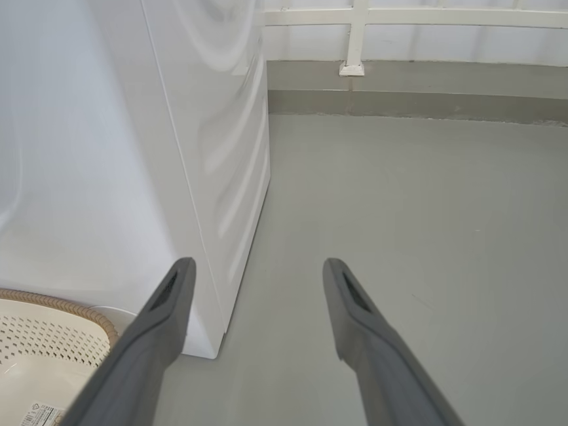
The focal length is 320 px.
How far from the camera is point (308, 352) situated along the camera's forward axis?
462 mm

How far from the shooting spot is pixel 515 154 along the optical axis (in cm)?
86.2

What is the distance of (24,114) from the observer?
19.1cm

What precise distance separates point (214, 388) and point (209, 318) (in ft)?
0.405

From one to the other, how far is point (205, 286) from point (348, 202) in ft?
1.475

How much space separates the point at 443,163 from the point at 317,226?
1.272 feet

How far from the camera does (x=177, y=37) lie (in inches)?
9.37

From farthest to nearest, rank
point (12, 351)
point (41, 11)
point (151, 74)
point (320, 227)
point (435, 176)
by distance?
point (435, 176)
point (320, 227)
point (12, 351)
point (151, 74)
point (41, 11)

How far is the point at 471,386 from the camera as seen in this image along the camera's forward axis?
1.426 ft

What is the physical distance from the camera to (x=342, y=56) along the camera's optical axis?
3.698 ft

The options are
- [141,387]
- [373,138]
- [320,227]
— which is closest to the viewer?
[141,387]

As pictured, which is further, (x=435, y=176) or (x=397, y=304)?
(x=435, y=176)

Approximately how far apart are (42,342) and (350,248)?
53.0 centimetres

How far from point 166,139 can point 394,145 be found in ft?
2.527

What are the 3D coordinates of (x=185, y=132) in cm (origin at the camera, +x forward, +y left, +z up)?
(26.4, 8.2, 6.6)

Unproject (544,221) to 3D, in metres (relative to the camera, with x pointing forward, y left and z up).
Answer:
(0.678, -0.513, -0.019)

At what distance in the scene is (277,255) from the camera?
1.981ft

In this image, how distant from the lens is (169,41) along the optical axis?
22.6 cm

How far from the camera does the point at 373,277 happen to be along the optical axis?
22.45 inches

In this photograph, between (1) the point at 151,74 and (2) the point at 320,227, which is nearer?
(1) the point at 151,74

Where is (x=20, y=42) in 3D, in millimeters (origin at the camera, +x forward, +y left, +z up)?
(162, 142, 93)

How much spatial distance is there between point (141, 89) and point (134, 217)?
9.7 cm

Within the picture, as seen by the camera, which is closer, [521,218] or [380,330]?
[380,330]
